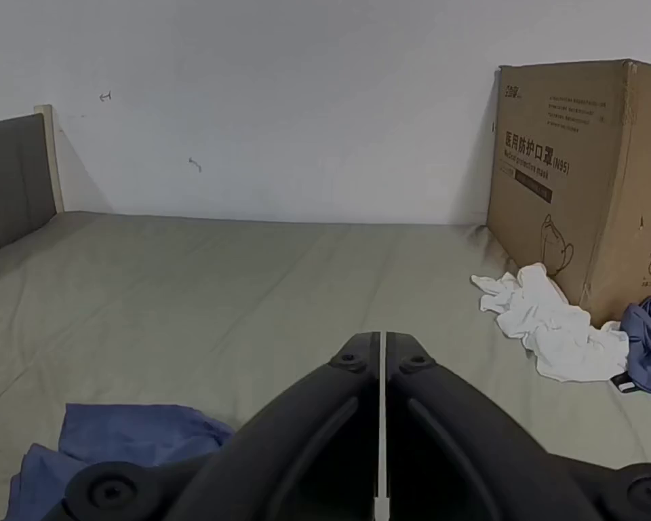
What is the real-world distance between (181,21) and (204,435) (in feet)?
3.59

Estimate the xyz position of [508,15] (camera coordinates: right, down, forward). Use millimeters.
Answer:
(525, -697, 870)

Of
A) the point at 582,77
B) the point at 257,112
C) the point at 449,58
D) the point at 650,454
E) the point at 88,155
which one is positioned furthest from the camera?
the point at 88,155

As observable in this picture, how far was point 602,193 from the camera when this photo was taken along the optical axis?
51.9cm

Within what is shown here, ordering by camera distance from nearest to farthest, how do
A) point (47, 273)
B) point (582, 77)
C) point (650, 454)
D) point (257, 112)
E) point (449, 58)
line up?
1. point (650, 454)
2. point (582, 77)
3. point (47, 273)
4. point (449, 58)
5. point (257, 112)

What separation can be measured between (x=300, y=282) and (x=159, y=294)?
0.30m

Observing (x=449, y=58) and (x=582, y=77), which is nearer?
(x=582, y=77)

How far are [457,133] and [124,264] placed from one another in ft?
3.23

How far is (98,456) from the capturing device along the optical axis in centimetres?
40.3

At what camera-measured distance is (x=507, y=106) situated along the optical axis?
92.3 cm

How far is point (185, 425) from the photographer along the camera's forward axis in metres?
0.46

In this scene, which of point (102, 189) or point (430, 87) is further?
point (102, 189)

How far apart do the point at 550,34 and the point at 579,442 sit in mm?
1089

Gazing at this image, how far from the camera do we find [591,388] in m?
0.48

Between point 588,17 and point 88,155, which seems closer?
point 588,17

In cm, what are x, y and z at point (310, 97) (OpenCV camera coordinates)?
(-5.2, -46.4, 104.1)

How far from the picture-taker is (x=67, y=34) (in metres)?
1.00

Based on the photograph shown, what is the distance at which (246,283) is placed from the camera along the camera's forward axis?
82.6cm

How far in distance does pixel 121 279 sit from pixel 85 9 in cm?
93.2

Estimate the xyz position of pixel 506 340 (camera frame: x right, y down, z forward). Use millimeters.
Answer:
(306, 151, 619)

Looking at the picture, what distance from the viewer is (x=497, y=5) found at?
0.86 meters

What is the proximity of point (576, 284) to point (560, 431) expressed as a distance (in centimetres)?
30.3

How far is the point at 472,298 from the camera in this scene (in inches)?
29.80
